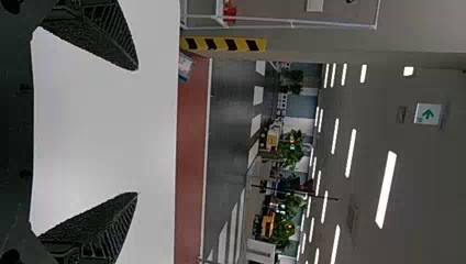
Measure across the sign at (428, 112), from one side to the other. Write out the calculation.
Real size ~ 23.2 cm
Edge pixels: (427, 124), (429, 104)
Size in the image = sqrt((429 - 427)**2 + (124 - 104)**2) = 20 px
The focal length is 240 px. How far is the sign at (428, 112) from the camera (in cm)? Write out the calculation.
Distance from the camera = focal length * real size / size in the image = 240 * 23.2 / 20 = 278.4 cm
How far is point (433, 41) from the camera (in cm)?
173.6
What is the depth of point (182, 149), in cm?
266.1
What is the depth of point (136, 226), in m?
0.473
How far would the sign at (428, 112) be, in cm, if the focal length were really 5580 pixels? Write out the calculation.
Distance from the camera = focal length * real size / size in the image = 5580 * 23.2 / 20 = 6472.8 cm
